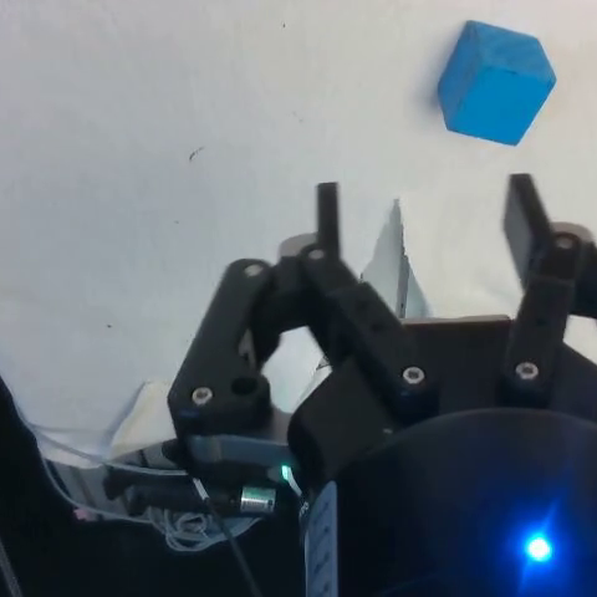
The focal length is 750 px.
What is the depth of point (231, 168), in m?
0.55
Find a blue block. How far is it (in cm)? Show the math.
Pixel: (496, 81)
Edge pixels: (481, 138), (510, 30)
Span in the image = sqrt((510 - 481)**2 + (138 - 30)**2) = 112 px
True span ~ 6.8 cm
Distance = focal length * true span / span in the image = 750 * 6.8 / 112 = 45.5 cm
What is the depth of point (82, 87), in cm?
49.6
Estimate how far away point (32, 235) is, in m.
0.59
